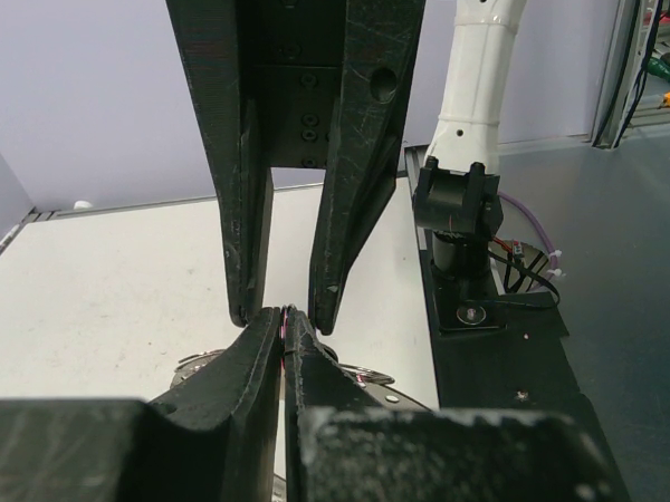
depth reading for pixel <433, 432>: 3 centimeters
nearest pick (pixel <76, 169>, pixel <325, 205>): Pixel <325, 205>
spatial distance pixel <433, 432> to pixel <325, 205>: 12 centimeters
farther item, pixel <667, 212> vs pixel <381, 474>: Pixel <667, 212>
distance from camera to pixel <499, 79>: 47 centimeters
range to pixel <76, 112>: 82 centimeters
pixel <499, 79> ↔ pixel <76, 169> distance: 77 centimeters
